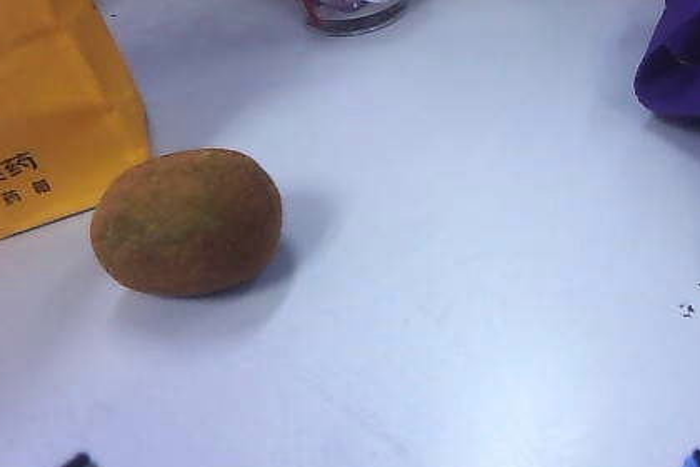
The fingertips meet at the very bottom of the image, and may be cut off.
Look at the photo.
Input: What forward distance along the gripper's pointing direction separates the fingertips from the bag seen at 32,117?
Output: The bag seen at 32,117 is 0.227 m ahead.
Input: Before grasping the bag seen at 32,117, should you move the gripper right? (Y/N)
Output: N
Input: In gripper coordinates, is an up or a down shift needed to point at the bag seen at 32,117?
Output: It's down in the gripper's frame.
